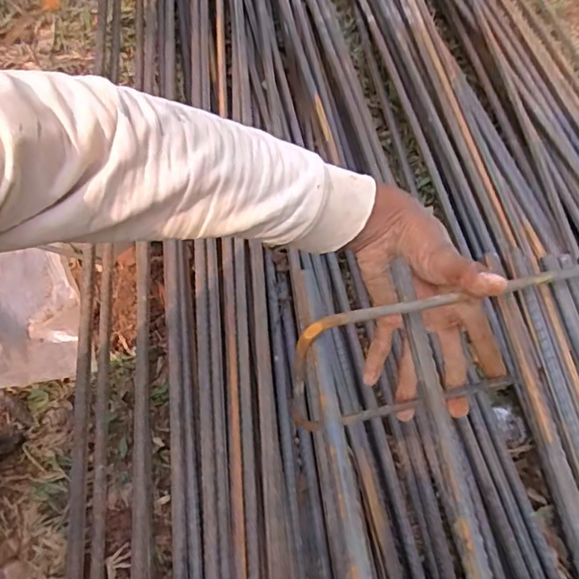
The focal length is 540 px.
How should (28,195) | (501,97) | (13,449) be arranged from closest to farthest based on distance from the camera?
(28,195)
(13,449)
(501,97)

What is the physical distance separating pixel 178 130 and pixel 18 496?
1.401ft

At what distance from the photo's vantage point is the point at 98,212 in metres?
0.305

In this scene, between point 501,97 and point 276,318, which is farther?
point 501,97

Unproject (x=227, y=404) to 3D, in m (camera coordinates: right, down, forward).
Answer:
(-0.067, 0.122, 0.556)

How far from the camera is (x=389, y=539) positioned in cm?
51.6

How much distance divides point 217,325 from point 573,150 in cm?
61.2

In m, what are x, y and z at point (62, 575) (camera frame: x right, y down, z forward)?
(-0.219, 0.276, 0.484)

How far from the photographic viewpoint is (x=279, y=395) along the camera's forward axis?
1.954ft

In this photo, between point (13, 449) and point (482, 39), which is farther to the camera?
point (482, 39)

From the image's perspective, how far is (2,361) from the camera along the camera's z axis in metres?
0.617

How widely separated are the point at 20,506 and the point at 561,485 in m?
0.492

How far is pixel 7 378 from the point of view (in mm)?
604

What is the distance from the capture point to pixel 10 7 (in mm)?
1009

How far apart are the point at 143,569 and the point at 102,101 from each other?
0.401 m

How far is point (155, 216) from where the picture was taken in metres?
0.336

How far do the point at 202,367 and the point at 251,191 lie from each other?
27.5 centimetres

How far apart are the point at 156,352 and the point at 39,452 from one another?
0.573 feet

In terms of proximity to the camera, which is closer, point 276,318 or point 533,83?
point 276,318

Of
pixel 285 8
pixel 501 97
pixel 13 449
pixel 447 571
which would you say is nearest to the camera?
pixel 447 571

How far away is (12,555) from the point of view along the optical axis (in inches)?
19.09

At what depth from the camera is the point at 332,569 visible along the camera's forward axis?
488 mm

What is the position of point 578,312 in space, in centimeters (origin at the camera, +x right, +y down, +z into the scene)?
(19.9, 1.7, 39.1)
